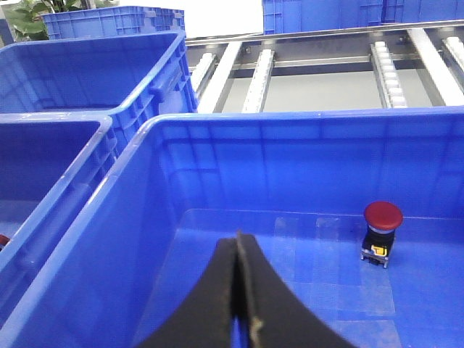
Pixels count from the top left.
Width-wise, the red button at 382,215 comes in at 4 centimeters.
